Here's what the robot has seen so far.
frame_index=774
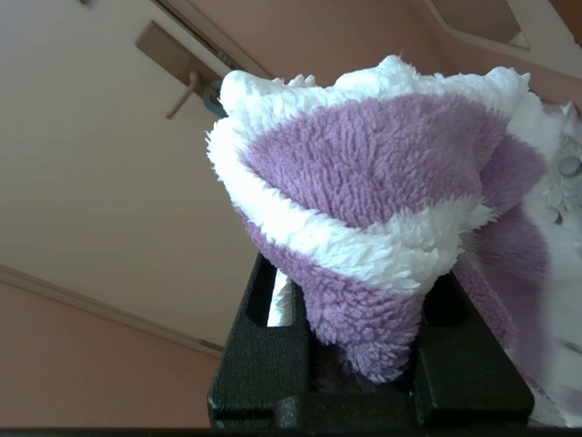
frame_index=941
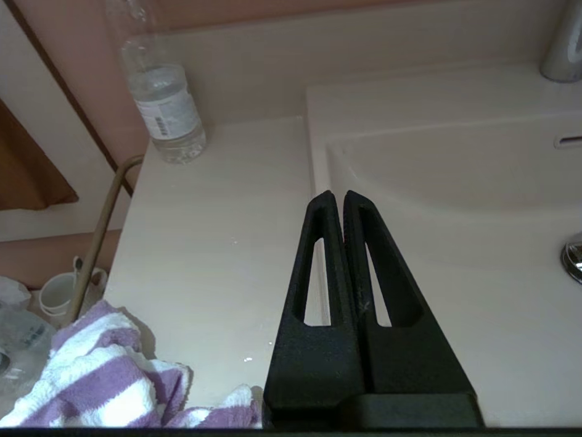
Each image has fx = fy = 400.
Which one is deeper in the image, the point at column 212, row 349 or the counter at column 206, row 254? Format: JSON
{"answer": "counter at column 206, row 254"}
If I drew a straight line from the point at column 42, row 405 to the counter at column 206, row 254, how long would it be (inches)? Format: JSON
{"answer_in": 7.7}
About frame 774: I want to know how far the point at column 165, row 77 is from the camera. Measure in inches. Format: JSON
{"answer_in": 42.8}
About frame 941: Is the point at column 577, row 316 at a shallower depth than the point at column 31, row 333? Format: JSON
{"answer": true}
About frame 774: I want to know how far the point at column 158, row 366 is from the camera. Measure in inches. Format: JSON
{"answer_in": 60.1}
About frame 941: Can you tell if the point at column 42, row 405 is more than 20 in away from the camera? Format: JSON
{"answer": false}
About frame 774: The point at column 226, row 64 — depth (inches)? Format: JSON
{"answer_in": 42.7}
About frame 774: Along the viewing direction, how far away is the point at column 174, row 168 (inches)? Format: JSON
{"answer_in": 48.7}
